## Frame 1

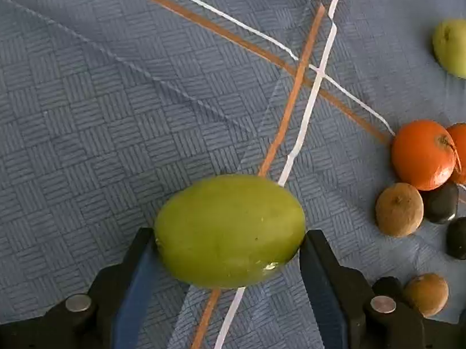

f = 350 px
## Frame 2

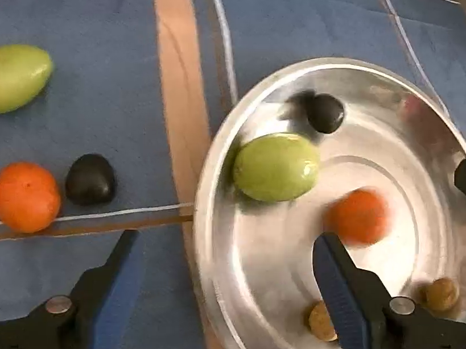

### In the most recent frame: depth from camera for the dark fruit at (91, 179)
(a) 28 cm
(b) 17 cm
b

